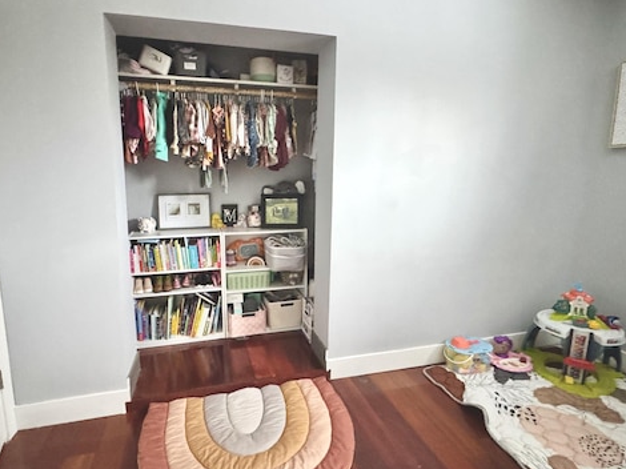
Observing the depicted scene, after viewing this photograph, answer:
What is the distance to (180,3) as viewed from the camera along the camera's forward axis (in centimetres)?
156

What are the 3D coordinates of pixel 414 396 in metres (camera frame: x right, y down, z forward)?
(0.60, 0.98, 2.12)

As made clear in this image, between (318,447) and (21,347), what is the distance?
1566mm

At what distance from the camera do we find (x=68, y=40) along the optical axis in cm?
143

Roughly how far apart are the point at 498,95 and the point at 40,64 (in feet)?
8.33

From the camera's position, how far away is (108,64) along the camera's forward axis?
154 cm

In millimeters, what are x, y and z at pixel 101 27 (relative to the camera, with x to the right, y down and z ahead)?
(-984, -961, 1457)

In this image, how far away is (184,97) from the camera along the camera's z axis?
2065 mm

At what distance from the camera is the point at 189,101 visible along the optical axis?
2063 millimetres

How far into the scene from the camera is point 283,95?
7.41 ft

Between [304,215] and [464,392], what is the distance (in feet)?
5.31

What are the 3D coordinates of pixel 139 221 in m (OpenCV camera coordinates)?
(-1.30, -0.10, 2.39)

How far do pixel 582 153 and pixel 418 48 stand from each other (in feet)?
4.76

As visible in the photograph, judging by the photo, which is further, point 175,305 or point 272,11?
point 175,305

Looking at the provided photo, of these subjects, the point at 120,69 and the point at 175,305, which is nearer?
the point at 120,69

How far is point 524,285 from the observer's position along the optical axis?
2.59 m

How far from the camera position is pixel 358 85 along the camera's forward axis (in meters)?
1.91

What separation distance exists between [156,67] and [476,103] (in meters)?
1.99

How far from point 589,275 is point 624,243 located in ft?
1.03

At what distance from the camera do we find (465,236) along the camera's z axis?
2.35 metres
